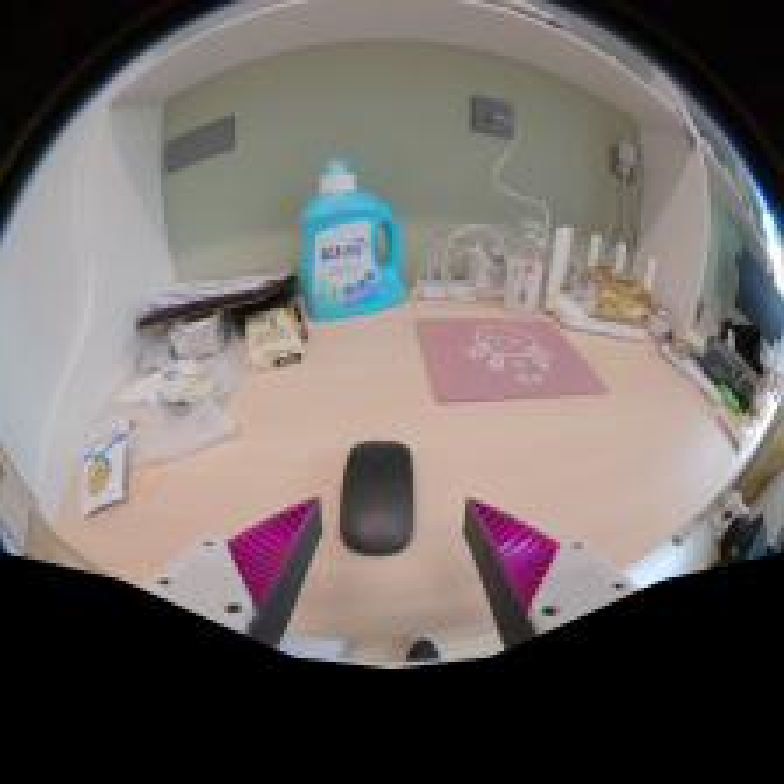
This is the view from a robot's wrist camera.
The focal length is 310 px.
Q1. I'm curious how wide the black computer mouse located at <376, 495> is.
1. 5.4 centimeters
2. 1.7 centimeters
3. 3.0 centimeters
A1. 1.

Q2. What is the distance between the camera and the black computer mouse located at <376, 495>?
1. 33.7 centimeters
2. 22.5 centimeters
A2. 2.

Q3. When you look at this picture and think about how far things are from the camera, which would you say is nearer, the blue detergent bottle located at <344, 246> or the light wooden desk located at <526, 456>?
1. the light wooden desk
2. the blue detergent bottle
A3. 1.

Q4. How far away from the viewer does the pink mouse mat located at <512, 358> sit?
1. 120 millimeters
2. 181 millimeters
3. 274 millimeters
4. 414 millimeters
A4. 4.

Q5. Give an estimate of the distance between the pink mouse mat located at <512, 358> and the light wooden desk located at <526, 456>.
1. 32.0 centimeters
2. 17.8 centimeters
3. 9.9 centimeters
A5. 2.

